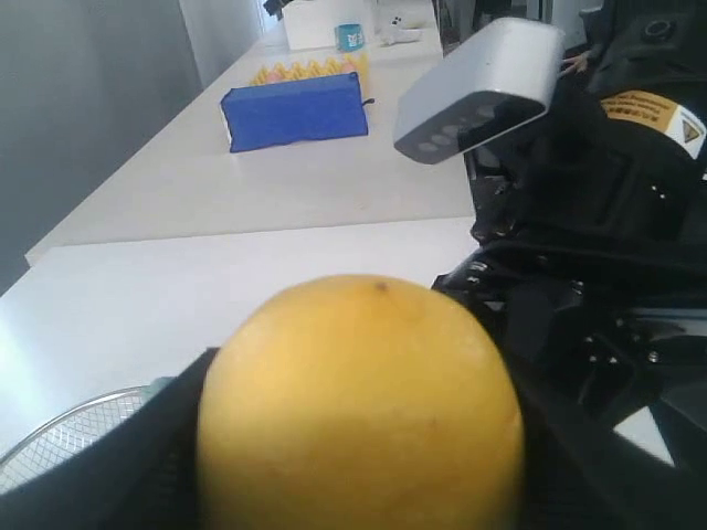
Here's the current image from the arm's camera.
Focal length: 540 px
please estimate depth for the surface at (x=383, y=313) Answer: 0.089 meters
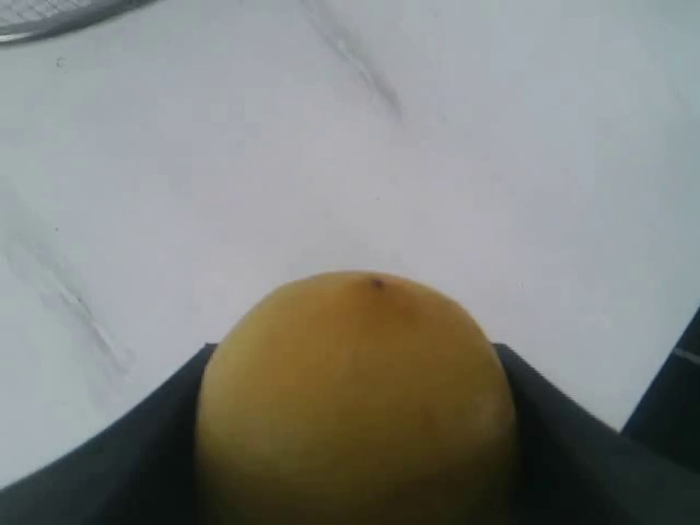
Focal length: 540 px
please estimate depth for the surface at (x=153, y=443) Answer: 0.079 meters
